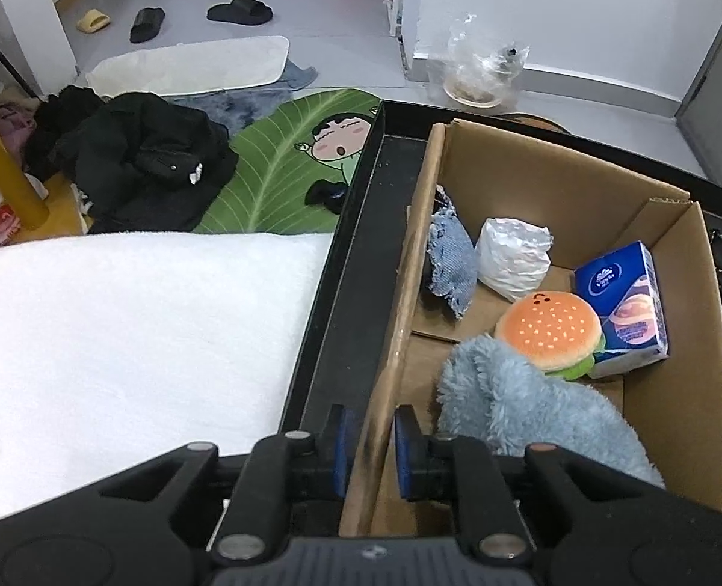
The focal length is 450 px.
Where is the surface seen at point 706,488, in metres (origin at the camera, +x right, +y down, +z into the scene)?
(0.149, 0.084, 0.136)

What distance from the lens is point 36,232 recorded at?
84.2 centimetres

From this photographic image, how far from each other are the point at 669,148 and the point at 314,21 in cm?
122.2

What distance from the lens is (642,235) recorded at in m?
0.23

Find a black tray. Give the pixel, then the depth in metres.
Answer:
(342, 293), 0.272 metres

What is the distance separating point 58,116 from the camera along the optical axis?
3.219 ft

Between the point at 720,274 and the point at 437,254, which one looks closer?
the point at 437,254

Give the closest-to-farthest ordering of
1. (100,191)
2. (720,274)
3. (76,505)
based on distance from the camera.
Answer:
(76,505), (720,274), (100,191)

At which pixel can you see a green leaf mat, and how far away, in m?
(282,172), 0.946 m

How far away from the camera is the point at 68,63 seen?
1.14 meters

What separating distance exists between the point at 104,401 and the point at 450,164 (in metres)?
0.25

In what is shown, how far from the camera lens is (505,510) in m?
0.07

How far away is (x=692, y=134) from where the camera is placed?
108.4 centimetres

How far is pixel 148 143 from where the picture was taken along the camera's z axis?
800mm

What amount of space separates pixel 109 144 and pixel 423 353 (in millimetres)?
783

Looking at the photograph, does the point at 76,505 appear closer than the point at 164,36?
Yes

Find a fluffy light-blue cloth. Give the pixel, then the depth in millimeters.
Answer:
(523, 407), 158 millimeters

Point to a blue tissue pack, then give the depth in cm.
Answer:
(625, 305), 21.7 cm

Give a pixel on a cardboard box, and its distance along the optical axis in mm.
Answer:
(559, 178), 220 mm

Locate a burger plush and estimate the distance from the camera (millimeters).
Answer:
(550,329), 214 millimeters

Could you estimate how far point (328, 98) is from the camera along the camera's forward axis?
1085 millimetres

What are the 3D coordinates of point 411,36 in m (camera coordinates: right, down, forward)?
(0.133, -0.705, 1.079)

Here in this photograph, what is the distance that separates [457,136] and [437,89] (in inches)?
37.62
